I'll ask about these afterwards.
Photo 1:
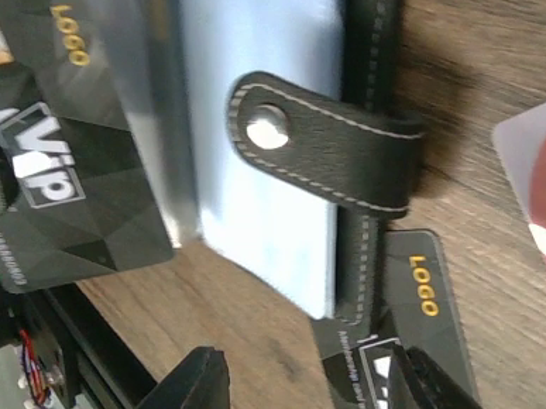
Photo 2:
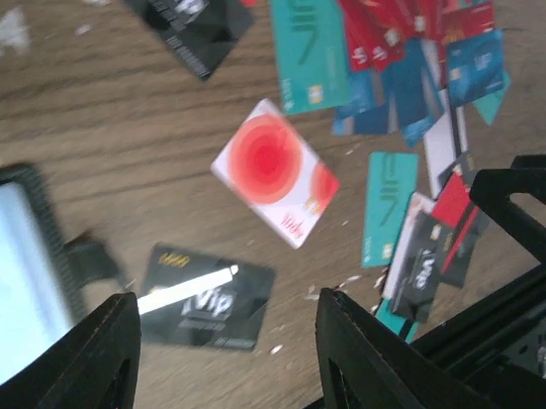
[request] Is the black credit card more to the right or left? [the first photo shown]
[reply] Left
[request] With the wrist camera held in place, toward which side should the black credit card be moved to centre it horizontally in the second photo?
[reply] Left
